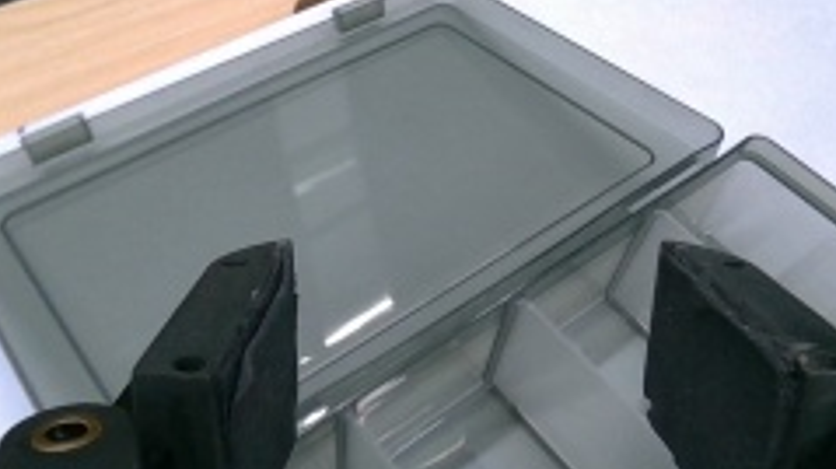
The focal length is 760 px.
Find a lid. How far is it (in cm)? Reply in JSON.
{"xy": [418, 138], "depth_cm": 26.0}
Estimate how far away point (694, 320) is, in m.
0.075
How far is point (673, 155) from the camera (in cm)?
23.5
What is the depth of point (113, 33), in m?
0.314
